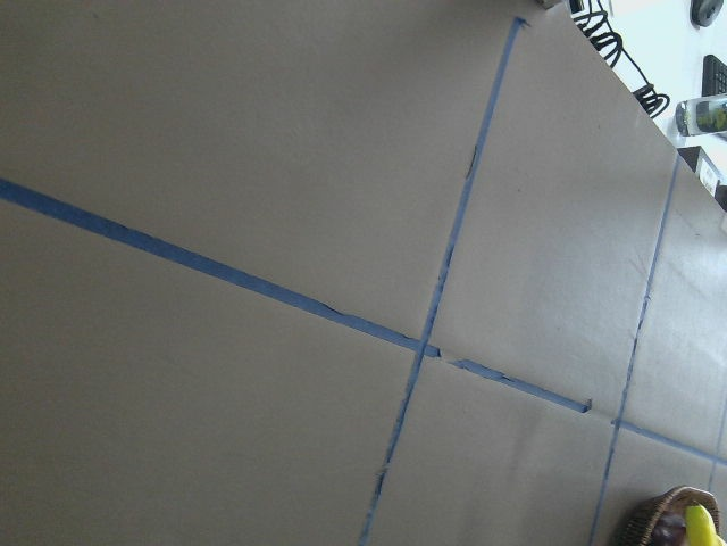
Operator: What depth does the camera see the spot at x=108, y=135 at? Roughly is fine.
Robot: 12 in
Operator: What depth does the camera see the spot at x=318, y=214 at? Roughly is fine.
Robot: 16 in
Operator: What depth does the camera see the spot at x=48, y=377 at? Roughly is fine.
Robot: 12 in
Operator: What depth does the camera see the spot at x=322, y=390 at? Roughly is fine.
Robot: 17 in
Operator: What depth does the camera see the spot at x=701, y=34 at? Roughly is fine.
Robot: 43 in
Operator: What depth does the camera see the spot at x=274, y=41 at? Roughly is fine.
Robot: 14 in
